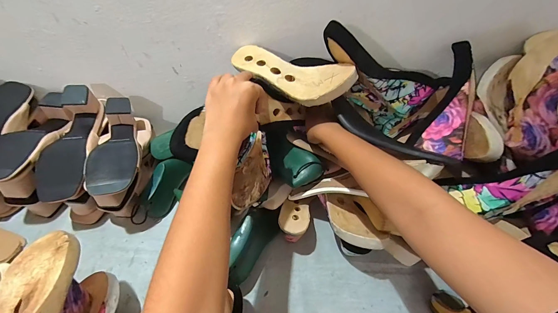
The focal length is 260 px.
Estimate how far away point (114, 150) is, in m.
0.502
